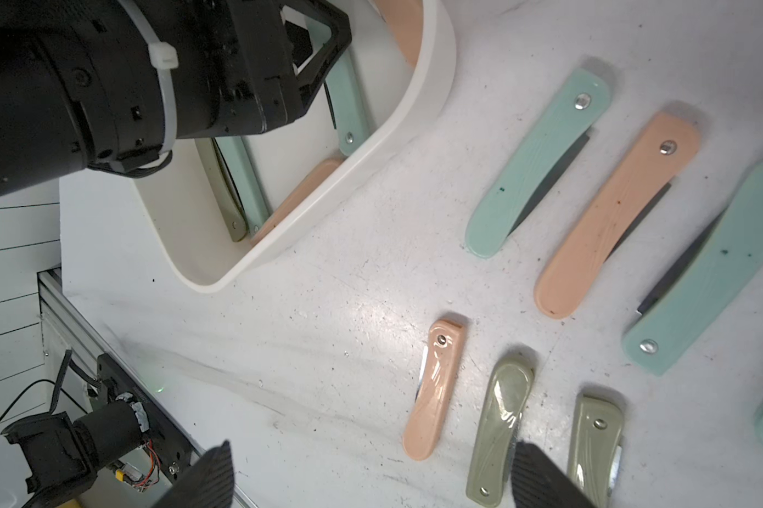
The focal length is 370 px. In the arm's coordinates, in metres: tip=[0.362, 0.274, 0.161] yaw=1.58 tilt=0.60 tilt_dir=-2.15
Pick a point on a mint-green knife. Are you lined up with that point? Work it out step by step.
Mint-green knife: at (707, 276)
Spot straight below the gripper: (493, 317)
Offset right in the image ~ 0.090 m
Offset up in the image ~ 0.034 m
Image right, in the arm's axes = (cos(yaw), sin(yaw)) = (cos(1.58), sin(1.58)) = (-0.009, 1.000)
Image up, in the arm's axes = (-sin(yaw), cos(yaw)) = (-1.000, -0.009)
Move = offset right * image right + offset up * image up = 0.090 * (-0.009, 1.000) + 0.034 * (-1.000, -0.009) = (-0.035, 0.090) m
New position = tip + move = (0.362, 0.274) + (-0.035, 0.090) = (0.327, 0.364) m
Length of the move = sqrt((-0.035)**2 + 0.090**2) = 0.097 m
Lined up (within 0.02 m)? 0.097 >= 0.02, so no
